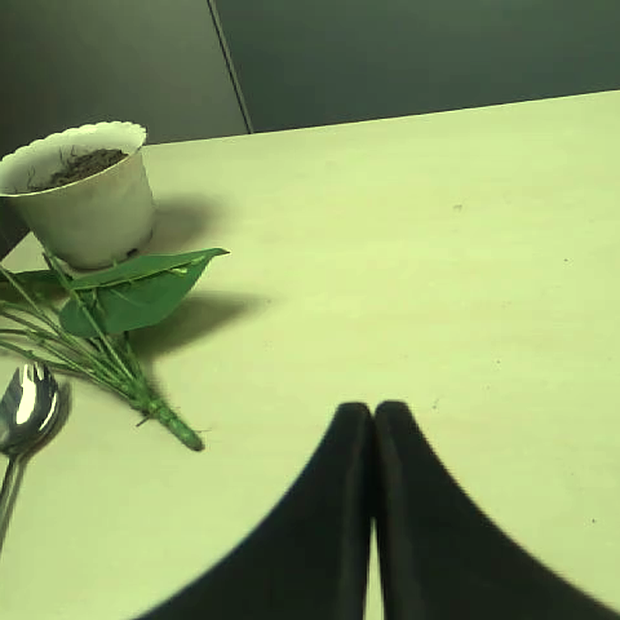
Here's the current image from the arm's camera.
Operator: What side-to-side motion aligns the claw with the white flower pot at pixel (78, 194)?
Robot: 21.2 cm left.
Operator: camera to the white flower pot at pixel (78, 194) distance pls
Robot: Approx. 47.1 cm.
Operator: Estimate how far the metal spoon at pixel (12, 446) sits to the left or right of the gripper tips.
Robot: 20.0 cm left.
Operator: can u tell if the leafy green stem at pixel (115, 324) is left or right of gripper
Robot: Left.
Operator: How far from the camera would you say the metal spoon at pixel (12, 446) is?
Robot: Approx. 36.1 cm.
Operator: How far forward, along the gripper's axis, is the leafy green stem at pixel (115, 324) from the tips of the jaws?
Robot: Approx. 26.6 cm.
